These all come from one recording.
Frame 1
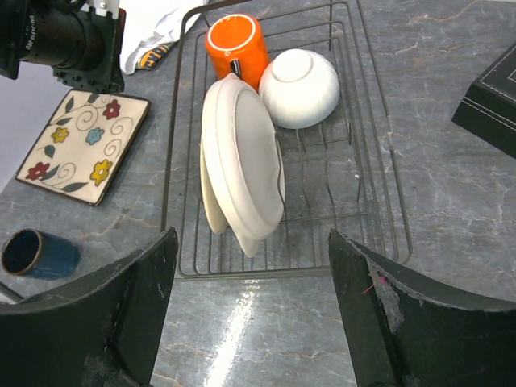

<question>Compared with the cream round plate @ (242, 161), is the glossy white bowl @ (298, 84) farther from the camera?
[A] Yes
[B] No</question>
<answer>[A]</answer>
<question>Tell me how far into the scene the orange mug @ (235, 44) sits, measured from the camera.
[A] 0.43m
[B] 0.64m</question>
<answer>[A]</answer>
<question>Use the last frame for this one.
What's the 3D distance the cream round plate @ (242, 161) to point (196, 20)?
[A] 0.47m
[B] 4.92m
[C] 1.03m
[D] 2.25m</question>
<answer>[A]</answer>
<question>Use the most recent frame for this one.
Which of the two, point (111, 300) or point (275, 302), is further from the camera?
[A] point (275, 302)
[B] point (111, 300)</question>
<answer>[A]</answer>
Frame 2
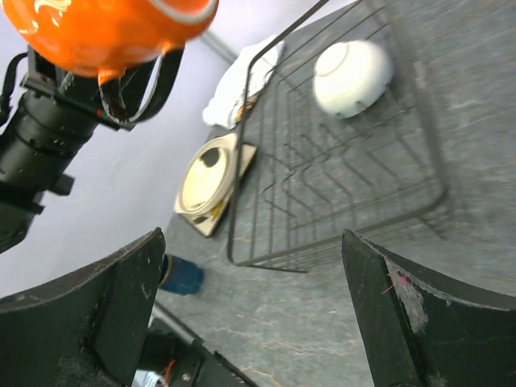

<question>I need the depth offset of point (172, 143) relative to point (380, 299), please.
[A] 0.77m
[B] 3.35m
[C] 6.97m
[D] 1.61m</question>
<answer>[A]</answer>
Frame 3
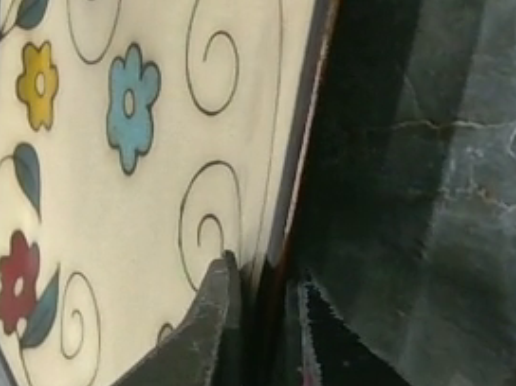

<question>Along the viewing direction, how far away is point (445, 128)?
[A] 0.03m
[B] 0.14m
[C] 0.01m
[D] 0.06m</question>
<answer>[B]</answer>
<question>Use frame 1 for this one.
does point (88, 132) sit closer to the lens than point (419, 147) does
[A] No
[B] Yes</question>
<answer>[A]</answer>
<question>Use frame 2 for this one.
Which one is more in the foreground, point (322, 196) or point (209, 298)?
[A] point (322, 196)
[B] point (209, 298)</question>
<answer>[A]</answer>
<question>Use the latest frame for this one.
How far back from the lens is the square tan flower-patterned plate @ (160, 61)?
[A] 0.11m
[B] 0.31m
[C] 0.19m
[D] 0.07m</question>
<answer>[C]</answer>
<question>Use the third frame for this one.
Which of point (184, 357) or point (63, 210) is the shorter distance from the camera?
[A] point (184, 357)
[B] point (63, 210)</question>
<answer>[A]</answer>
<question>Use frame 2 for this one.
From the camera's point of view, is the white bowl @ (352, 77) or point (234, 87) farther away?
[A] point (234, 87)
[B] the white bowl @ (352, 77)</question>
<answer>[A]</answer>
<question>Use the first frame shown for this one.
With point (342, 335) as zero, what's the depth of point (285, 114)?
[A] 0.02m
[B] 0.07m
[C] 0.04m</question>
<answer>[B]</answer>
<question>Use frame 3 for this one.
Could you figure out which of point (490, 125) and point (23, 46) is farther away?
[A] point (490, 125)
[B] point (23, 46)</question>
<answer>[B]</answer>
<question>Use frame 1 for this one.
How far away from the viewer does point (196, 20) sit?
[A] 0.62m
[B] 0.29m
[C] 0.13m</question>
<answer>[A]</answer>
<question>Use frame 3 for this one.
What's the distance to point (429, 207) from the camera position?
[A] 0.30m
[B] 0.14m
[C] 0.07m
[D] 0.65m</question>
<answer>[B]</answer>
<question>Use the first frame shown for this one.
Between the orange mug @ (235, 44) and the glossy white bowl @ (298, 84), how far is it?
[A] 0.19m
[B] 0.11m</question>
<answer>[B]</answer>
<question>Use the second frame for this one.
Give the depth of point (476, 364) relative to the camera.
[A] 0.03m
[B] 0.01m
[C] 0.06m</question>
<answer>[C]</answer>
